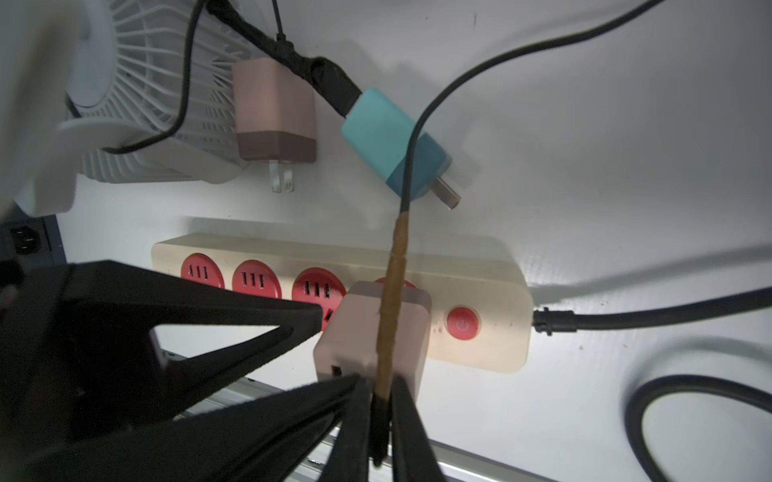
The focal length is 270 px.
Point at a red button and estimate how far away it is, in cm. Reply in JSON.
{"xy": [462, 323], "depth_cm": 13.7}
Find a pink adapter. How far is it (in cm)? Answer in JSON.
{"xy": [354, 333], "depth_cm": 10.4}
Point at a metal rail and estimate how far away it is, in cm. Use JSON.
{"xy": [481, 465], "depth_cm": 18.4}
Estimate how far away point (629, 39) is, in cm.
11.5
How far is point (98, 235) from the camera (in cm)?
25.8
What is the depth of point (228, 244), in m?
0.19
